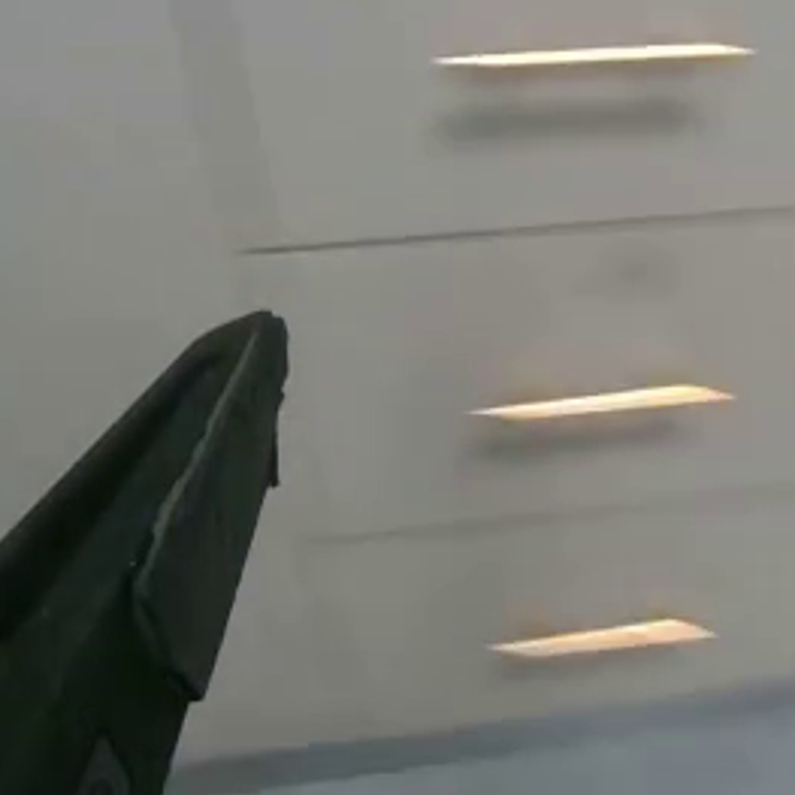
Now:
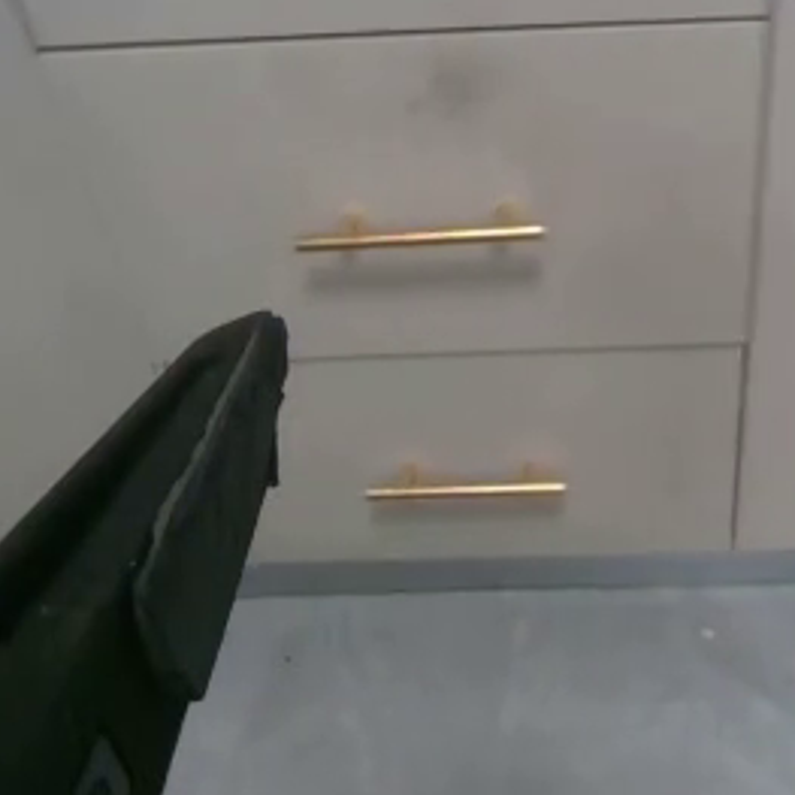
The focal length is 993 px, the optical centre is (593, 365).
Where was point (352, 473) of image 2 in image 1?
[482, 633]
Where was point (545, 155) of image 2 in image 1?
[702, 323]
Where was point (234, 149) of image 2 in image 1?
[431, 337]
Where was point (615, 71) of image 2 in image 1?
[767, 249]
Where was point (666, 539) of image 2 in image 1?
[761, 664]
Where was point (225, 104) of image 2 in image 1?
[431, 298]
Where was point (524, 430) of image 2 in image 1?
[650, 573]
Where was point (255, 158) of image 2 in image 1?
[450, 344]
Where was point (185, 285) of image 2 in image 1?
[359, 465]
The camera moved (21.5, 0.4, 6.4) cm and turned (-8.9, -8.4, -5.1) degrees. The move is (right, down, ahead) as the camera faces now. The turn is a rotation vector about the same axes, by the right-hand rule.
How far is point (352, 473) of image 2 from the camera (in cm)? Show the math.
In image 1: (482, 633)
Lens distortion: small
With the camera's turn undone = (482, 633) rotated by (8.9, 8.4, 5.1) degrees = (613, 468)
Disparity in x = 613 - 352 = 261 px
Pixels from centre = 613 - 593 = 20 px
Depth = (focal length * move right - pixels from centre * move ahead) / disparity = (993 * 21.5 - 20 * 6.4) / 261 = (21349.5 - 128) / 261 = 21221.5 / 261 = 81.3 cm
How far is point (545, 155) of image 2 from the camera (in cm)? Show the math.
In image 1: (702, 323)
Lens distortion: small
With the camera's turn undone = (702, 323) rotated by (8.9, 8.4, 5.1) degrees = (867, 180)
Disparity in x = 867 - 545 = 322 px
Pixels from centre = 867 - 593 = 274 px
Depth = (focal length * move right - pixels from centre * move ahead) / disparity = (993 * 21.5 - 274 * 6.4) / 322 = (21349.5 - 1753.6) / 322 = 19595.9 / 322 = 60.9 cm
